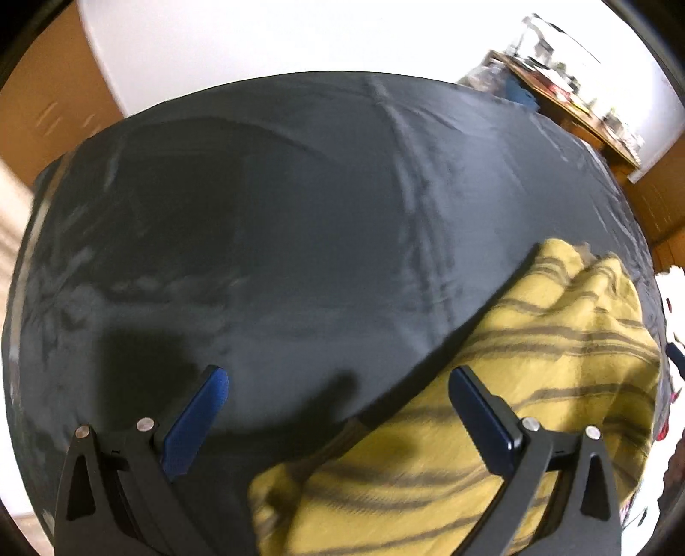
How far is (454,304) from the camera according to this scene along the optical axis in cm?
17.7

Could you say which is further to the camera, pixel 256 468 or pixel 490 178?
pixel 490 178

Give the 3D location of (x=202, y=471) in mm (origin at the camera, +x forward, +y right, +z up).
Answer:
(128, -94, -126)

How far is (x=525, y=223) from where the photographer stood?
8.18 inches

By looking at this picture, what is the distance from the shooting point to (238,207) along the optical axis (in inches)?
7.39

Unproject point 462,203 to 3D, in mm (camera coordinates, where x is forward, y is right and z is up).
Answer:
(205, 105, 72)

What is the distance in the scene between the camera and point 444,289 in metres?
0.179

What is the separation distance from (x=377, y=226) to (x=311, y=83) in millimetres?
217

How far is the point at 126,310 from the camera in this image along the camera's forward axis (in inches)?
6.12

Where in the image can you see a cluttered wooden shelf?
(570, 99)

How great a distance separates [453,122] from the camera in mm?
244

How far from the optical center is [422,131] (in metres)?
0.230

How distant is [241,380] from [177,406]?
0.258 ft

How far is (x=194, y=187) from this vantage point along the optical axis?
192 mm

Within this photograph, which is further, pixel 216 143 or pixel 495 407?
pixel 216 143

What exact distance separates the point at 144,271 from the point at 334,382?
16.7 centimetres

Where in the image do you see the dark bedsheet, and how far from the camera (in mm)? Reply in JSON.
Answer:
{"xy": [278, 214], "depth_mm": 188}

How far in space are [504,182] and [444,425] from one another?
0.238m

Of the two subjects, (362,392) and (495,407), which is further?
(362,392)
